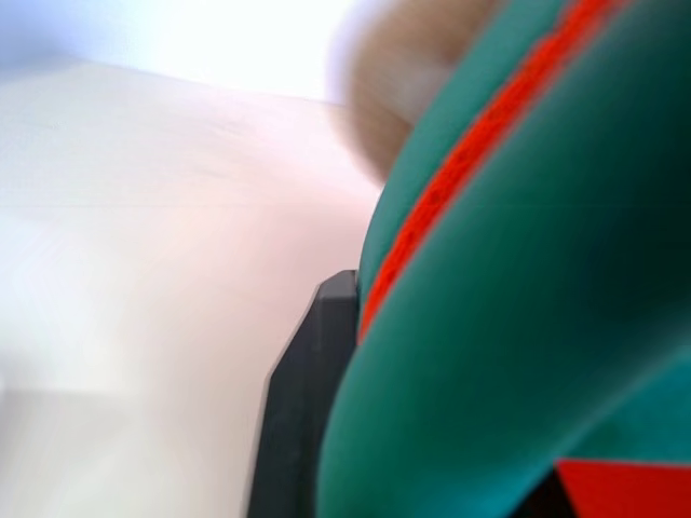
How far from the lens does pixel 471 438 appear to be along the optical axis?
0.169 ft

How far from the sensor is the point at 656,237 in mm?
44

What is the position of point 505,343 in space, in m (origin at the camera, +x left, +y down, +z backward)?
(-0.020, 0.010, -0.050)

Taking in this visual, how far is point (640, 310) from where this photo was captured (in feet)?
0.15

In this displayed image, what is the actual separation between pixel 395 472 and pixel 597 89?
5.0 cm

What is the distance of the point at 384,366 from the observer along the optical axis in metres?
0.06

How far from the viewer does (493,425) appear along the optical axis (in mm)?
51

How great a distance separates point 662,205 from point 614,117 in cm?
1.0

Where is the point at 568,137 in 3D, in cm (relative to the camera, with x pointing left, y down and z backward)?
(-2.5, -1.3, -4.6)

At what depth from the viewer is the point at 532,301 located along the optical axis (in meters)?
0.05

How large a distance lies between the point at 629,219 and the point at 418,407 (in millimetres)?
32

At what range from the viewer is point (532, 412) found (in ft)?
0.17

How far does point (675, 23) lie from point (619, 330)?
32 mm

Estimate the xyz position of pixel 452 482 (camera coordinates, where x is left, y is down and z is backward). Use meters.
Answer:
(-0.014, 0.027, -0.052)

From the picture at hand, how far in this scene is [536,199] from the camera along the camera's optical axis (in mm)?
50

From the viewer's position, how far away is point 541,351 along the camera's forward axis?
0.161ft

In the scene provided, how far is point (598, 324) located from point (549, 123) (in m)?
0.02
